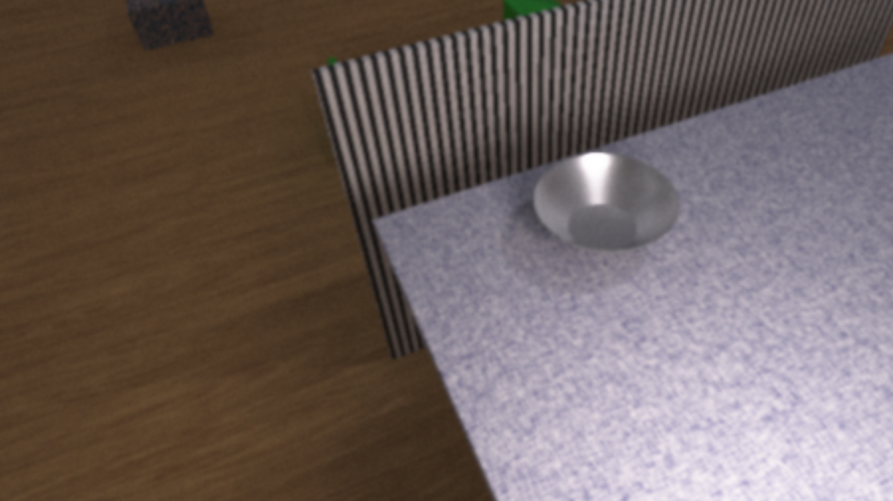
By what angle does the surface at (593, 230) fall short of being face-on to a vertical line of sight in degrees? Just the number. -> 0
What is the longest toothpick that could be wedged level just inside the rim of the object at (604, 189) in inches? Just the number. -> 9.7
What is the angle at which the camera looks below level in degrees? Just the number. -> 46
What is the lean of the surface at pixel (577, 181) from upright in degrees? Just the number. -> 43
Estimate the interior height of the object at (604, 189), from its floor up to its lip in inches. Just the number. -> 2.7
